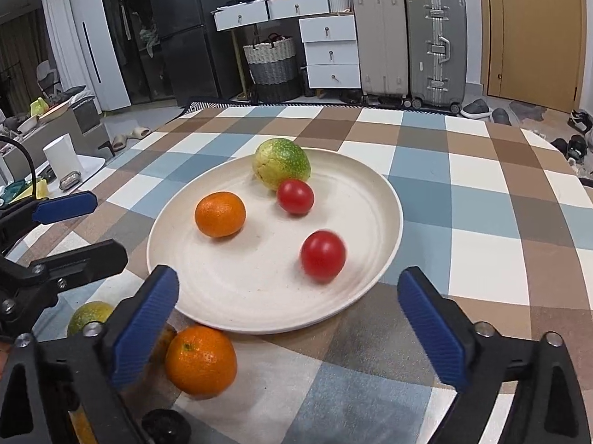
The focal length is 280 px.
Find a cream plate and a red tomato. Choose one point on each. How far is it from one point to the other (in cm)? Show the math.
Cream plate: at (245, 281), depth ~ 19.1 cm
Red tomato: at (322, 250), depth ~ 16.6 cm
Gap across the image ~ 5.8 cm
Depth gap = 19.1 - 16.6 = 2.5 cm
Distance = sqrt(gap across the image**2 + depth gap**2) = sqrt(5.8**2 + 2.5**2) = 6.3 cm
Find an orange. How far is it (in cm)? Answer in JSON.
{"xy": [202, 358], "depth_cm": 12.0}
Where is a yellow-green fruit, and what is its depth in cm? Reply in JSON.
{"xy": [94, 310], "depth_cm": 13.2}
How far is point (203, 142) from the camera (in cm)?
41.4
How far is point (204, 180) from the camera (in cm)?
27.3
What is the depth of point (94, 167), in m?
0.663
